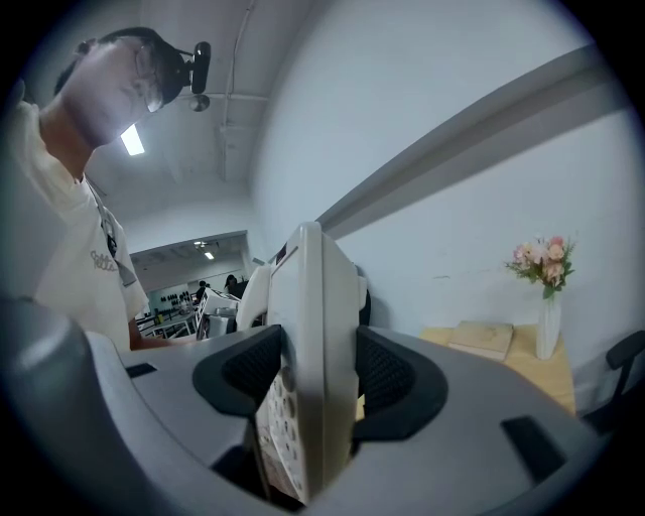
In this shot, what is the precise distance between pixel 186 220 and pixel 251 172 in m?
1.471

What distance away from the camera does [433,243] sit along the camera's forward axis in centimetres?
57.0

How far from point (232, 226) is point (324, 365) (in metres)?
3.147

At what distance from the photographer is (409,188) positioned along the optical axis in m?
0.603

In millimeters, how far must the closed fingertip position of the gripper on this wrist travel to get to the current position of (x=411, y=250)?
717

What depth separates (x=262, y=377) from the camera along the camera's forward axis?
0.071 m

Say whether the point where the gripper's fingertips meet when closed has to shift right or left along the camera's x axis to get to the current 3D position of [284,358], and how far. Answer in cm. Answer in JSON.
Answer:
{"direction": "left", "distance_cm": 1.9}

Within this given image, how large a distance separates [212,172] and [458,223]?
3.655 m

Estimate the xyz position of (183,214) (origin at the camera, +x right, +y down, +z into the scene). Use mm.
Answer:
(-2514, -760, 2166)

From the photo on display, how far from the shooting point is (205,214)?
2.384 m

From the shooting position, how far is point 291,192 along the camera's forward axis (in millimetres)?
1244

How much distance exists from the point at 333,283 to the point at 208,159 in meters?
3.307

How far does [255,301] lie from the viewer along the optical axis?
0.141 meters

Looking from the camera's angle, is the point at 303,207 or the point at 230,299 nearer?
the point at 230,299

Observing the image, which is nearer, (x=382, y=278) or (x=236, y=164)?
(x=382, y=278)

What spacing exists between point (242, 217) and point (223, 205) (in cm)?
45.5

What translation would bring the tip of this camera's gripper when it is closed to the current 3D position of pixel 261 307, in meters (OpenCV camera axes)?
(-0.053, -0.001, 0.034)

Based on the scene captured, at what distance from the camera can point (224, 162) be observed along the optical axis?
2170 millimetres

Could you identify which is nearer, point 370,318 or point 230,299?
point 230,299

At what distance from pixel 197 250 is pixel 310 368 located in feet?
24.429

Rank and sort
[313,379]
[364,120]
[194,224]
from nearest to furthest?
[313,379] → [364,120] → [194,224]

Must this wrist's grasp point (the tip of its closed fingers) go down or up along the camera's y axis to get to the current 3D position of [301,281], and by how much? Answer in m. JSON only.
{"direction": "up", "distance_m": 0.038}

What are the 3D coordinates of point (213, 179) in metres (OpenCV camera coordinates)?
(-2.214, -1.550, 2.531)

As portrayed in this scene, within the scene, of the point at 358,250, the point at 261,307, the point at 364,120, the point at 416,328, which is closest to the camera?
the point at 261,307

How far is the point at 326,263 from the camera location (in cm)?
9.3

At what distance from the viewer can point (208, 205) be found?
2.432m

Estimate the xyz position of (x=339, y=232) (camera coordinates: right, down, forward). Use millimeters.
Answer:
(127, -172, 1102)
